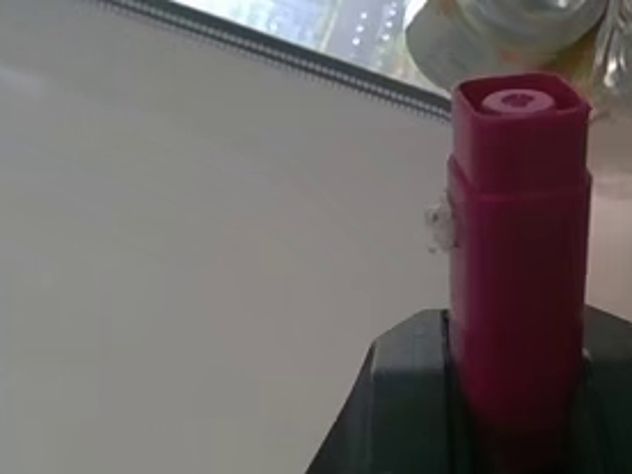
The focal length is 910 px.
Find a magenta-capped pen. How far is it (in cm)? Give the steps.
Pixel: (518, 241)
Edge pixels: (449, 271), (587, 271)
Size in the image = 587 - 449 = 138 px
Real size: about 1.1 cm
Depth = focal length * real size / size in the image = 910 * 1.1 / 138 = 7.3 cm
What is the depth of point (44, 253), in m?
0.616
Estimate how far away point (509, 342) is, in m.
0.074
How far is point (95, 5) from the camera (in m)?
0.616
